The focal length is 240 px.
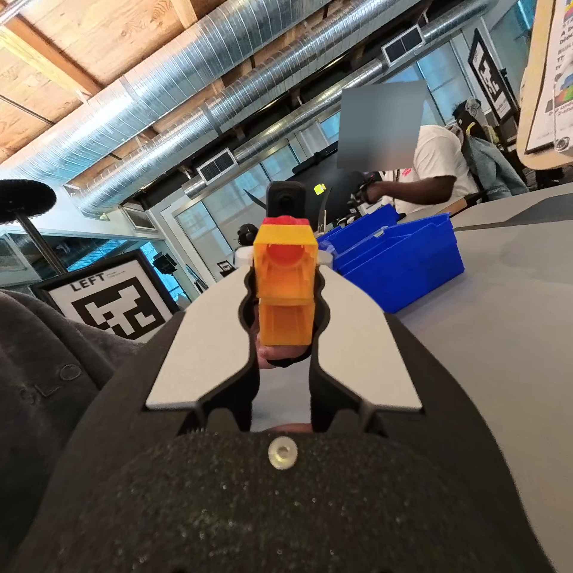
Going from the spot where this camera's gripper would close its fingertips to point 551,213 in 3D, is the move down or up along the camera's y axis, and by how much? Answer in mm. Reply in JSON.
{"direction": "up", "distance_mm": 119}

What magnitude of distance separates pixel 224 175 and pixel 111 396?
17.446 feet

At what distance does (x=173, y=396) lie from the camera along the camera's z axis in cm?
6.3

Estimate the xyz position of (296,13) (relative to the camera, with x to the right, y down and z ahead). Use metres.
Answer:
(0.097, -2.649, 2.330)

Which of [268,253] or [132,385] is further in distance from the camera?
[268,253]

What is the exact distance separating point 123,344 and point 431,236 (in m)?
0.52

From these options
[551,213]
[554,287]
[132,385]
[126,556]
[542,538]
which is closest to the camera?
[126,556]

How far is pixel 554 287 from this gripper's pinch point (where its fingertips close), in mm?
315

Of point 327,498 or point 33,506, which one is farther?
point 33,506

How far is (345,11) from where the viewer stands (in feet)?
9.00

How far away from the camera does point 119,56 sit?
2461 millimetres

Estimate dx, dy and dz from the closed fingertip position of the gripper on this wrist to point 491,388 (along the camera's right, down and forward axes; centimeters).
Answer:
(17.0, 9.4, 5.5)

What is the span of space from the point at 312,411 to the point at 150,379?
9.87 inches

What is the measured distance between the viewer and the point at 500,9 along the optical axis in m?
4.06

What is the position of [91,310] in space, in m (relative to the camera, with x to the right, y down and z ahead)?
(-0.477, 0.060, 0.589)

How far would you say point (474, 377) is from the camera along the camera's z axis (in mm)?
215

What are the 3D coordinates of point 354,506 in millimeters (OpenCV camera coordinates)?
(12, 39, 42)

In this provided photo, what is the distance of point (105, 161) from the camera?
349.7 cm

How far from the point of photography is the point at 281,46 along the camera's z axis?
320.5 cm

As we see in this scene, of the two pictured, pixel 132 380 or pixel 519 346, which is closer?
pixel 132 380

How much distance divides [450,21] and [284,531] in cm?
652.3

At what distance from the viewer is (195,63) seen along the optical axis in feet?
7.44

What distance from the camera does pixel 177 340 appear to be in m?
0.08

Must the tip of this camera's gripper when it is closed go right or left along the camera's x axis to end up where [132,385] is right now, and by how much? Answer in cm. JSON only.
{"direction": "left", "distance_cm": 4.2}

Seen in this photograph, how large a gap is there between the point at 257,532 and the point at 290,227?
4.88 inches

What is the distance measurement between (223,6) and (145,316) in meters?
2.97

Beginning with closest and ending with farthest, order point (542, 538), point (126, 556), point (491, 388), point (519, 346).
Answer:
1. point (126, 556)
2. point (542, 538)
3. point (491, 388)
4. point (519, 346)
